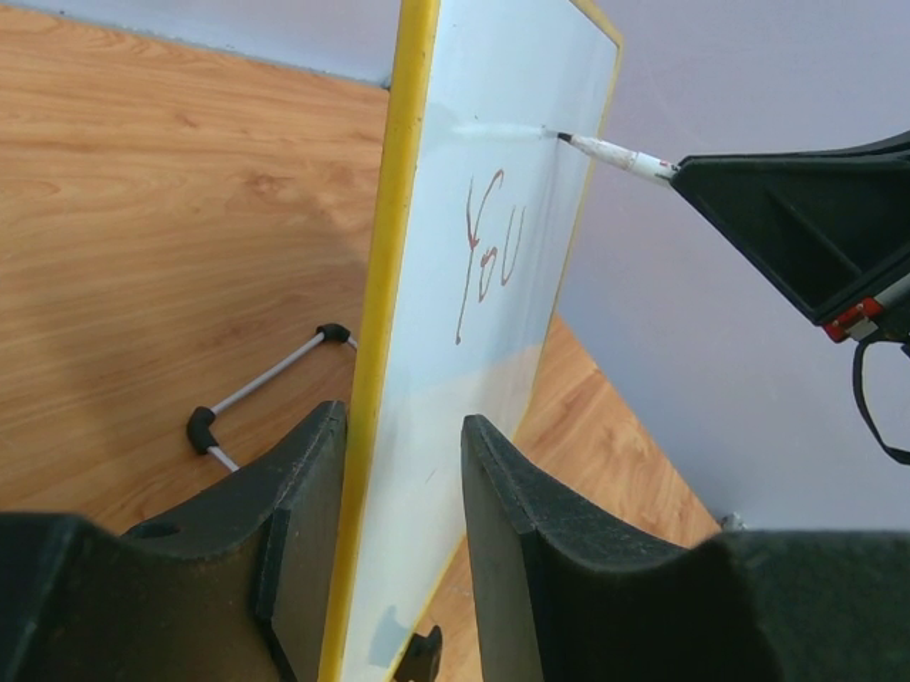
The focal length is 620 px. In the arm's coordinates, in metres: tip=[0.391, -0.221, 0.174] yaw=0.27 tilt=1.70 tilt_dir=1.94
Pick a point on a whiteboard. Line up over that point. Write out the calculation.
Whiteboard: pixel (481, 188)
Where the gripper would land: (392, 428)
Gap right in the picture ≈ -0.005 m, after correcting for the viewing angle (in raw pixels, the point is right of the landing spot)
Gap up in the picture ≈ 0.056 m
Picture right, in the arm's axes = (cos(yaw), sin(yaw)) = (cos(0.27), sin(0.27)) = (0.964, 0.267)
Picture up, in the arm's axes = (-sin(yaw), cos(yaw)) = (-0.267, 0.964)
Move = gap right × picture right + gap up × picture up = -0.005 × (0.964, 0.267) + 0.056 × (-0.267, 0.964) = (-0.020, 0.053) m
New position = tip + move = (0.391, -0.221) + (-0.020, 0.053) = (0.371, -0.168) m
Distance to move = √((-0.020)² + 0.053²) = 0.057 m
Lined up already (within 0.02 m)? 0.057 ≥ 0.02, so no
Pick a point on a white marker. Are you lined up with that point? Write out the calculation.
White marker: pixel (636, 162)
Where the gripper would land: (392, 428)
Gap right in the picture ≈ 0.075 m
Gap up in the picture ≈ 0.148 m
Picture right, in the arm's axes = (cos(yaw), sin(yaw)) = (cos(0.27), sin(0.27)) = (0.964, 0.267)
Picture up, in the arm's axes = (-sin(yaw), cos(yaw)) = (-0.267, 0.964)
Move = gap right × picture right + gap up × picture up = 0.075 × (0.964, 0.267) + 0.148 × (-0.267, 0.964) = (0.033, 0.163) m
New position = tip + move = (0.391, -0.221) + (0.033, 0.163) = (0.424, -0.058) m
Distance to move = √(0.033² + 0.163²) = 0.166 m
Lined up (within 0.02 m)? 0.166 ≥ 0.02, so no
